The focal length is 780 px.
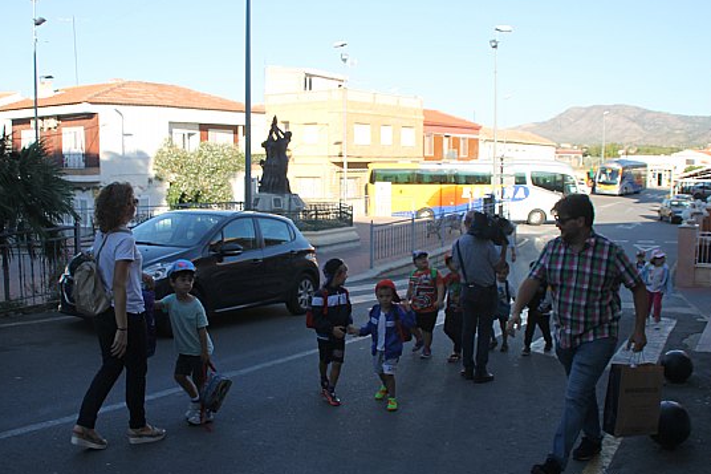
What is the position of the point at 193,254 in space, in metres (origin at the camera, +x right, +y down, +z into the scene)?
(-2.00, 0.21, 9.54)

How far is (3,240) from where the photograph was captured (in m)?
10.1

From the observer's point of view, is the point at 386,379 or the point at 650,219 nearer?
the point at 386,379

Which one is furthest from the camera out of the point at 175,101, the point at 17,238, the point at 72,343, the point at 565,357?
the point at 175,101

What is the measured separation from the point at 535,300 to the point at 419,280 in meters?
1.44

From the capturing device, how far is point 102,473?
4790mm

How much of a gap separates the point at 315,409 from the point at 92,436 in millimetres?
1887

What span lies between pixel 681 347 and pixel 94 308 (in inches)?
291

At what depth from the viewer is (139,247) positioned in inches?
385

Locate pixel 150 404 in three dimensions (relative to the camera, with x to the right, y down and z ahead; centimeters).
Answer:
(-167, 136, 633)

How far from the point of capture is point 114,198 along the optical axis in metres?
5.03

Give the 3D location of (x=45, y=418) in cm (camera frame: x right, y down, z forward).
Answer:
(-233, 137, 584)

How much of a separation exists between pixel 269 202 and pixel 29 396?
1890 cm

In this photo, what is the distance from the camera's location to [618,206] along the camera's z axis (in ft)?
180

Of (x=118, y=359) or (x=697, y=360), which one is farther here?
(x=697, y=360)

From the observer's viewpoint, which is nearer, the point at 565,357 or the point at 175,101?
the point at 565,357

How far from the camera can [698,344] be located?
378 inches

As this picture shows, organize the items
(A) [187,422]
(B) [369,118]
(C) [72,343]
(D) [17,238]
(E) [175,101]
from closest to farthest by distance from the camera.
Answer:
1. (A) [187,422]
2. (C) [72,343]
3. (D) [17,238]
4. (E) [175,101]
5. (B) [369,118]

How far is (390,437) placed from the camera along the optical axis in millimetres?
5716

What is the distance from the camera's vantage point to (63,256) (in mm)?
11138

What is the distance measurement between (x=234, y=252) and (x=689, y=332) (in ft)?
20.8

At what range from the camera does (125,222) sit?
506 cm

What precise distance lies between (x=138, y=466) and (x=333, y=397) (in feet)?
6.55
